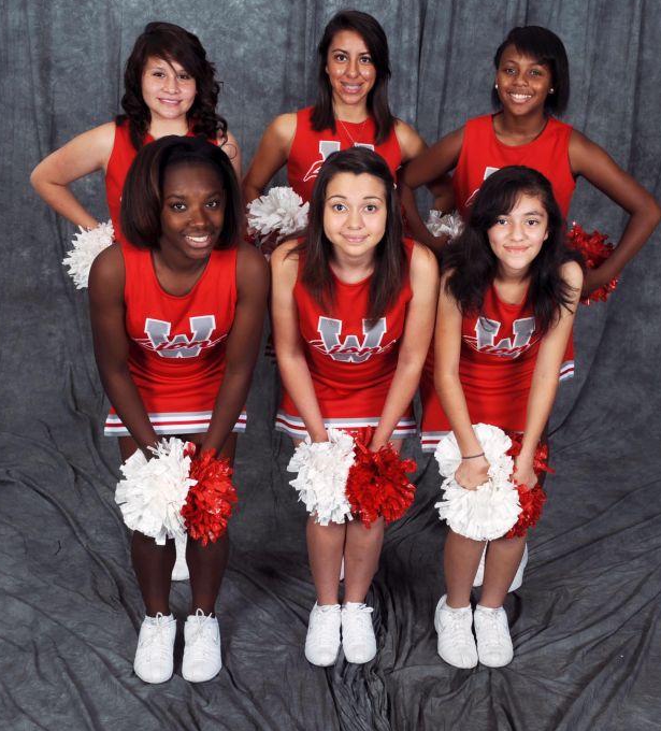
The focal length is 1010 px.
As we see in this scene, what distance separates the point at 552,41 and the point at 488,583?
161 centimetres

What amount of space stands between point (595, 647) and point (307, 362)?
1.21 m

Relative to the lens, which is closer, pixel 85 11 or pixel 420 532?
pixel 420 532

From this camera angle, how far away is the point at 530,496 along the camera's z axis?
9.18 ft

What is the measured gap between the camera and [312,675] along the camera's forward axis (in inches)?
113

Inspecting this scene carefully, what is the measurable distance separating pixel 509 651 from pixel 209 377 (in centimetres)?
118

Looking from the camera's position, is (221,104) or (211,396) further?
(221,104)

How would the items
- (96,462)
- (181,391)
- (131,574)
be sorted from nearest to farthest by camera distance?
(181,391)
(131,574)
(96,462)

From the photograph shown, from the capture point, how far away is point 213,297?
105 inches

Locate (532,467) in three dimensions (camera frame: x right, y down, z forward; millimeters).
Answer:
(570, 286, 2849)

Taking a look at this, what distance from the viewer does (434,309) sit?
2.77 meters

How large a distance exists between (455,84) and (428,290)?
2.09 meters

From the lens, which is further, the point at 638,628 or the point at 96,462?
the point at 96,462

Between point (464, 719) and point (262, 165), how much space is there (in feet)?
6.02

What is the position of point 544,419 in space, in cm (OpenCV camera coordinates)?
(60, 15, 285)

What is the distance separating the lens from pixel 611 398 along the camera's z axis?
15.2ft

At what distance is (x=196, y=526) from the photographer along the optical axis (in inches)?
103

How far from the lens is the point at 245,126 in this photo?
4.53 meters

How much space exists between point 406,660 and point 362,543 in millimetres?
374

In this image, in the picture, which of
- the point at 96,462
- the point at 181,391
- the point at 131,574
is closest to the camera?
the point at 181,391

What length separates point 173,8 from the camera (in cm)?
441

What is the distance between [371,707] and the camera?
9.00 ft

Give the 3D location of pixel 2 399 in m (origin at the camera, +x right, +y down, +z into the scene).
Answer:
(-1.48, 0.15, 4.52)
